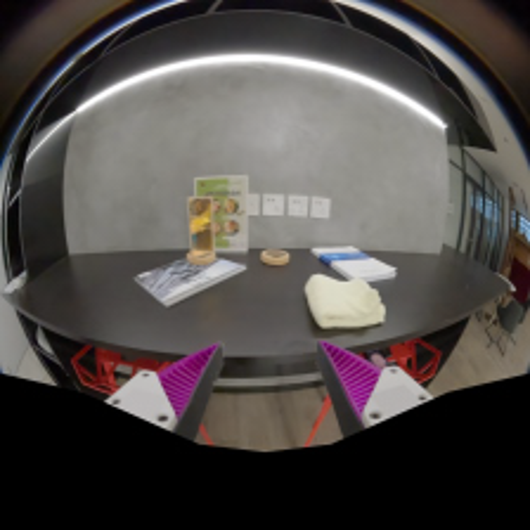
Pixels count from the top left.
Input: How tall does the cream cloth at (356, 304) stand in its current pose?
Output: 48 millimetres
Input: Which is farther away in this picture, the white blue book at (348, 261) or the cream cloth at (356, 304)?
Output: The white blue book
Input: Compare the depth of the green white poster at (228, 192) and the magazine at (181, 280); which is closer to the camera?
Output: The magazine
